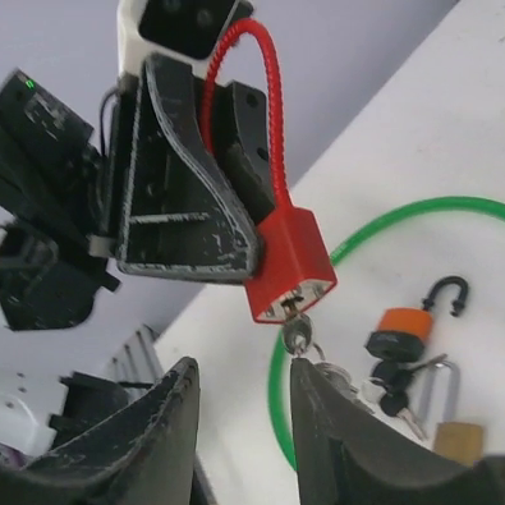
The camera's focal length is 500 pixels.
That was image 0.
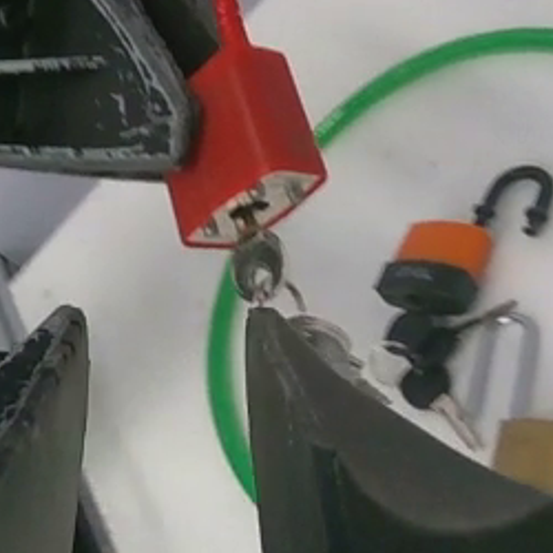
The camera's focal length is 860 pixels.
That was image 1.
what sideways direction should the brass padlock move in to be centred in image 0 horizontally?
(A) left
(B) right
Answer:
(A) left
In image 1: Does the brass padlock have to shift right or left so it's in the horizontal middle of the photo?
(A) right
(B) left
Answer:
(B) left
